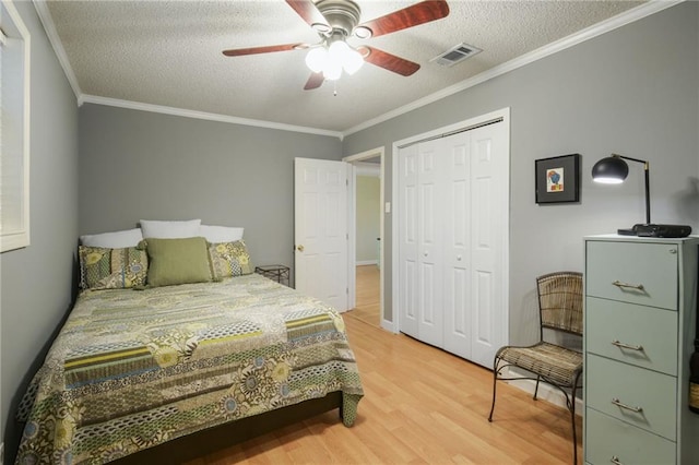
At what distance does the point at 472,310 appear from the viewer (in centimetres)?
304

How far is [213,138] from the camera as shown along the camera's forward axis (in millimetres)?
4008

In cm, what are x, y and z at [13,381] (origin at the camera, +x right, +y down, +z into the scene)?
(-149, 66, 155)

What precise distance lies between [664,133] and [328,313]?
216 centimetres

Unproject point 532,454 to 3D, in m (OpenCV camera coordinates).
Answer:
(0.99, 1.20, 1.88)

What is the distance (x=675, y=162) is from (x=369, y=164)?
16.0ft

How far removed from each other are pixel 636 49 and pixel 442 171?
5.10 ft

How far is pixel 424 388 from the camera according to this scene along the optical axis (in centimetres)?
263

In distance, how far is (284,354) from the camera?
199cm

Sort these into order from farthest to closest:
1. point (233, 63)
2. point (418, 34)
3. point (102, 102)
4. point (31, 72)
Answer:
point (102, 102), point (233, 63), point (418, 34), point (31, 72)

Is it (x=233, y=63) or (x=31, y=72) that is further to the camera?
(x=233, y=63)

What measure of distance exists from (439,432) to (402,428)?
22 centimetres

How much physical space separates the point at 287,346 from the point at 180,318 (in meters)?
0.64

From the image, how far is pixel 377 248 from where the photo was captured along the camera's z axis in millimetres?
9414

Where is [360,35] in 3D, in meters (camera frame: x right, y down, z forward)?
(0.06, -1.00, 1.76)

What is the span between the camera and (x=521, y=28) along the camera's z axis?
2186 mm

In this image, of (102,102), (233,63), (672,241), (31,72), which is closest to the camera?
(672,241)

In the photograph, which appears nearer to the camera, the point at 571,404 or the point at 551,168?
the point at 571,404

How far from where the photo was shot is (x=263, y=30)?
2.16m

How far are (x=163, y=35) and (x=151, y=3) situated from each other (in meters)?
0.33

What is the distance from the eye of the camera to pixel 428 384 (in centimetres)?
269

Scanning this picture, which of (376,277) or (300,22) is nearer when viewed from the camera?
(300,22)

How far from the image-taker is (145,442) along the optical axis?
1601 mm
